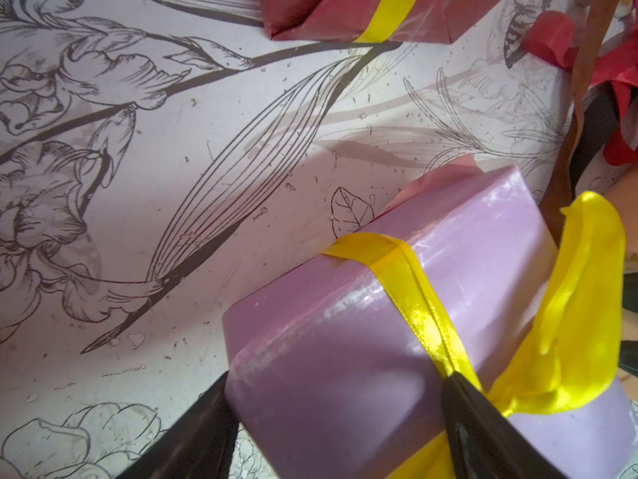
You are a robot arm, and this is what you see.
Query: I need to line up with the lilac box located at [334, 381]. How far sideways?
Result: Left: 0.3 centimetres
